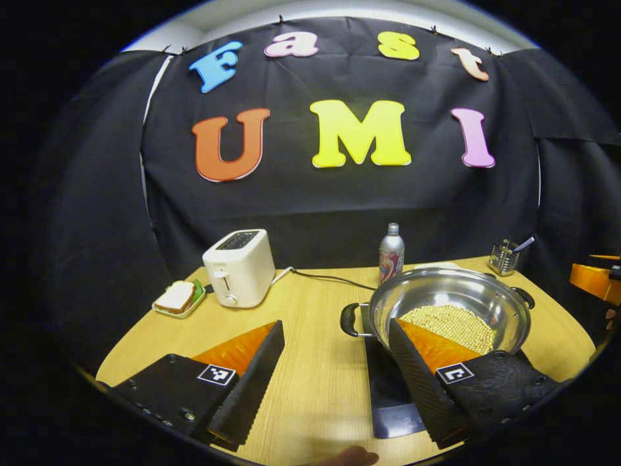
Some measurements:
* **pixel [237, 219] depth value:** 71 cm
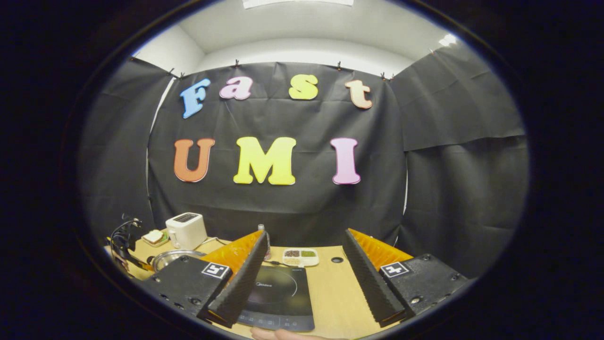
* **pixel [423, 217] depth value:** 64 cm
